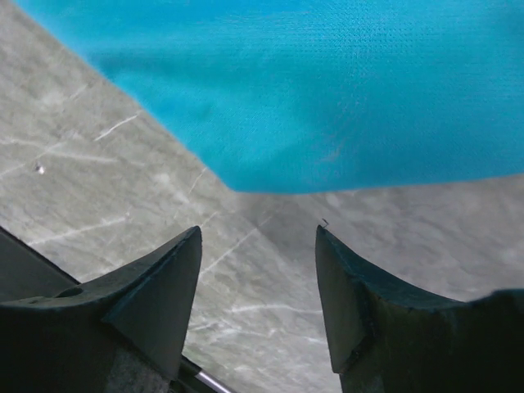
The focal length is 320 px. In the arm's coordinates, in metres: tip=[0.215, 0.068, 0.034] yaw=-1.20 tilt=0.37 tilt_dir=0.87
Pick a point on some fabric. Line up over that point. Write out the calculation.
Fabric: pixel (295, 96)
Spot straight below the gripper: (268, 204)
Error right in the image ≈ 0.013 m
Error up in the image ≈ 0.057 m
Image right, in the arm's axes = (cos(yaw), sin(yaw)) = (cos(-1.20), sin(-1.20)) = (0.362, -0.932)
Image up, in the arm's axes = (-sin(yaw), cos(yaw)) = (0.932, 0.362)
Move = error right * image right + error up * image up = 0.013 * (0.362, -0.932) + 0.057 * (0.932, 0.362) = (0.058, 0.009) m
Goal = tip + move = (0.215, 0.068) + (0.058, 0.009) = (0.273, 0.077) m
Distance to move = sqrt(0.058^2 + 0.009^2) = 0.059 m
Lined up before the move (within 0.02 m)? 0.059 >= 0.02, so no
